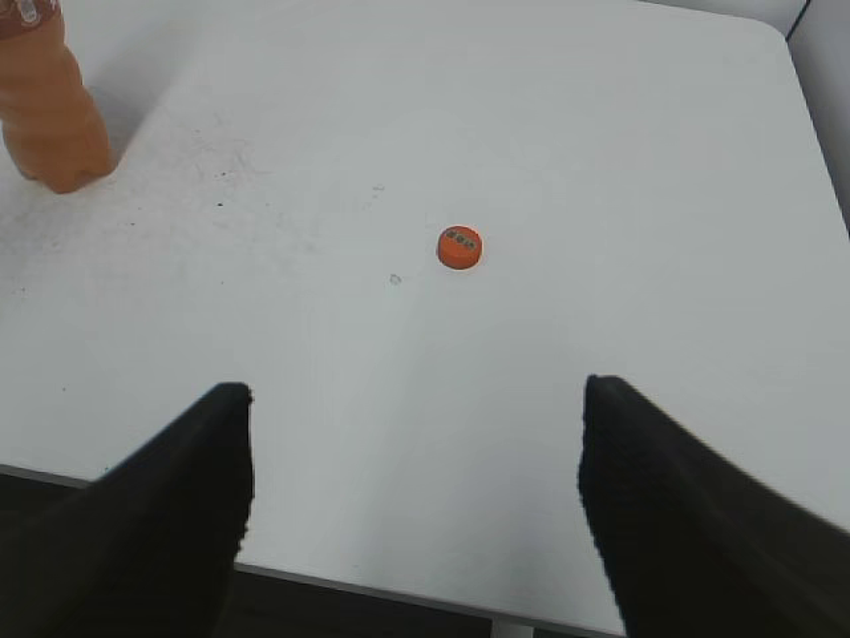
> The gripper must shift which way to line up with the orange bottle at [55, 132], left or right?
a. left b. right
a
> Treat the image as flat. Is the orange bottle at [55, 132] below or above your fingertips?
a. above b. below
a
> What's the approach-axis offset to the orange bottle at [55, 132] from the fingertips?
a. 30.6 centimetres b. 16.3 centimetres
a
